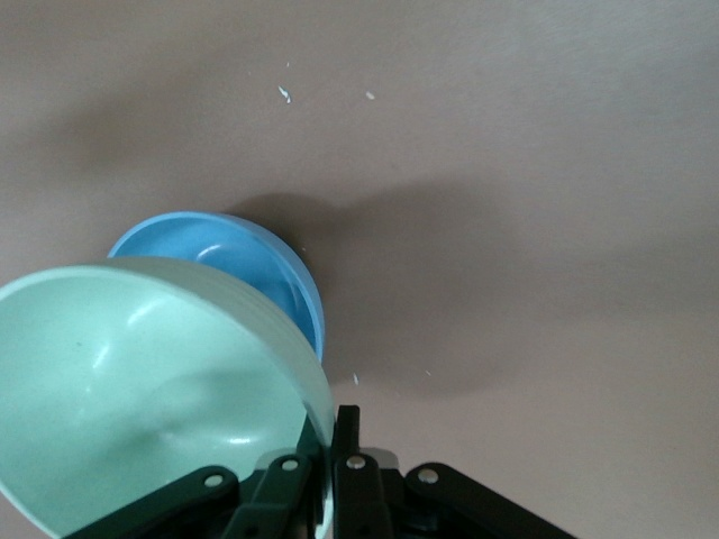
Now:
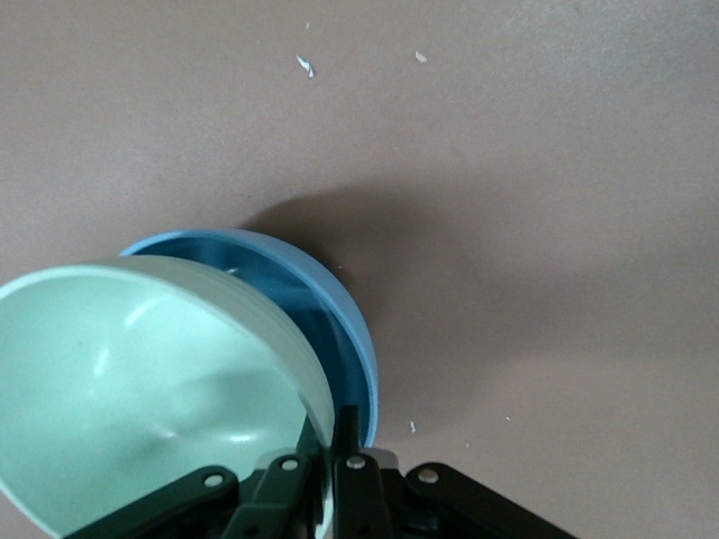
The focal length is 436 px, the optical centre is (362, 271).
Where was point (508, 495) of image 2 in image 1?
[428, 436]
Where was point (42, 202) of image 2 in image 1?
[58, 184]
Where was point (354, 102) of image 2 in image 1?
[320, 124]
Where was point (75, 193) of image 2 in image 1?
[89, 178]
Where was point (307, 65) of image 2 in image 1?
[286, 94]
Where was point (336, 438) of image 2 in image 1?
on the gripper
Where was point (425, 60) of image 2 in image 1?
[373, 98]
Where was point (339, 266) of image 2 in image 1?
[303, 248]
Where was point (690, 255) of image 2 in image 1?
[556, 252]
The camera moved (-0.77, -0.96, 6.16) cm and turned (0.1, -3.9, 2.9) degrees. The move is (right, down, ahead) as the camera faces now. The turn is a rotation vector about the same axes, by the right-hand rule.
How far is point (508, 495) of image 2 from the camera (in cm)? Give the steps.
In image 1: (428, 436)
Lens distortion: small
Without the rotation = (428, 436) rotated by (-0.1, 3.9, -2.9) degrees = (467, 435)
Shift in y = 435 - 495 = -60 px
Pixels from centre = 435 - 271 = 164 px
Depth = (focal length * move down - pixels from centre * move ahead) / shift = (436 * (-0.96) - 164 * 6.16) / (-60) = (-418.56 - 1010.24) / (-60) = -1428.8 / (-60) = 23.8 cm
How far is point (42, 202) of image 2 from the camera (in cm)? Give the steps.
In image 1: (58, 184)
Lens distortion: small
Without the rotation = (58, 184) rotated by (-0.1, 3.9, -2.9) degrees = (97, 203)
Shift in x = 97 - 42 = 55 px
Pixels from centre = 97 - 362 = -265 px
Depth = (focal length * move right - pixels from centre * move ahead) / shift = (436 * (-0.77) - (-265) * 6.16) / 55 = (-335.72 - (-1632.4)) / 55 = 1296.68 / 55 = 23.6 cm
